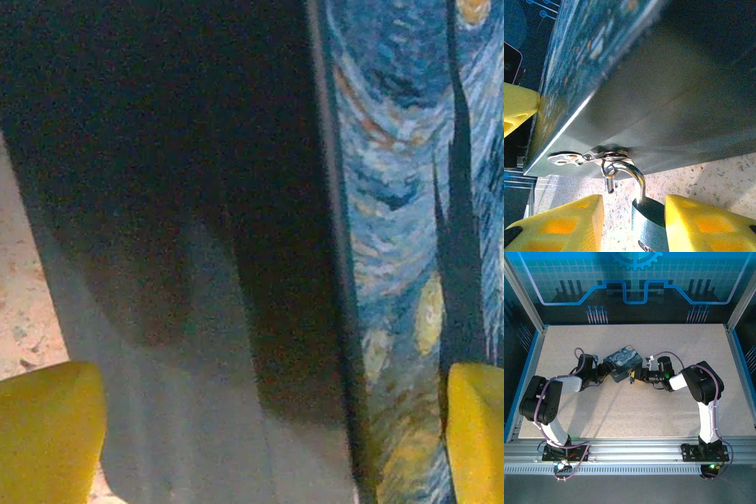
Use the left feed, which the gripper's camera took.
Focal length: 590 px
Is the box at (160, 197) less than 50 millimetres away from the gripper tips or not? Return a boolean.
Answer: True
